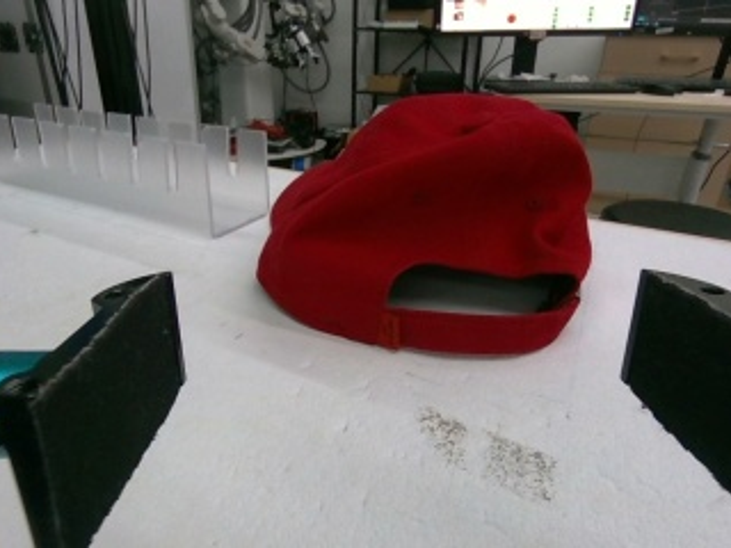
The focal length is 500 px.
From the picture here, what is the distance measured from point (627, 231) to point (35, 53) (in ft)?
7.283

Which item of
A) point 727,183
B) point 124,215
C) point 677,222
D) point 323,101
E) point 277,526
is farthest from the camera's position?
point 323,101

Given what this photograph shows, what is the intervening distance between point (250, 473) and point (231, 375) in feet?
0.182

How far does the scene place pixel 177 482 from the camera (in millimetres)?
160

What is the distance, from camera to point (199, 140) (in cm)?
40.7

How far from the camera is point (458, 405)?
20.0 cm

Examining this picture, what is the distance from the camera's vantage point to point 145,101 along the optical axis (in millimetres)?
1446

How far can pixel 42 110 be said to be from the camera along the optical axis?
18.80 inches

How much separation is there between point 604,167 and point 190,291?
181.1cm

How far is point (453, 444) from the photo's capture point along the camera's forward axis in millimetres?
181

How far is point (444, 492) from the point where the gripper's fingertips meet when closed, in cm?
8.4

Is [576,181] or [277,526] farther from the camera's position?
[576,181]

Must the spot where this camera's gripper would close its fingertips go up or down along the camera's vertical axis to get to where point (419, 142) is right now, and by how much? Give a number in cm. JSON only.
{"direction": "up", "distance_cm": 7.5}

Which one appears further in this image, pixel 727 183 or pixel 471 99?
pixel 727 183

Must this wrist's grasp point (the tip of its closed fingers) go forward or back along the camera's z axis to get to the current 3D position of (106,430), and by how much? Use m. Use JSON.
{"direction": "back", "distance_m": 0.043}

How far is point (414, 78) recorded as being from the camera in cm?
299.5

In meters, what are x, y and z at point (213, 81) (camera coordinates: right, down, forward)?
(-0.954, -1.212, 3.073)

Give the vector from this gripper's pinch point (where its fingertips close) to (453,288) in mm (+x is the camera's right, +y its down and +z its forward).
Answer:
(45, 2, 177)

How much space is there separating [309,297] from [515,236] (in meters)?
0.108

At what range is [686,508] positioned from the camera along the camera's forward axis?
0.523 ft

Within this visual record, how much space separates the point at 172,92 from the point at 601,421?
2.547 m

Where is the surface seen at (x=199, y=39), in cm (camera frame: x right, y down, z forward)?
(-93.2, -131.7, 274.5)

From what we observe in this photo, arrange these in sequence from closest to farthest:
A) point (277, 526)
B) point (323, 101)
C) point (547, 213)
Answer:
point (277, 526) → point (547, 213) → point (323, 101)

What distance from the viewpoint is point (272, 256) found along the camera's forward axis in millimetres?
259

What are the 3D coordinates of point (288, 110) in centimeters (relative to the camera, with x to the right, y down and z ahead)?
(-52.8, -112.2, 338.8)

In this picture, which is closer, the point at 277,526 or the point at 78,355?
the point at 78,355

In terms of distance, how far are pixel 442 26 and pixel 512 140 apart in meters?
1.632
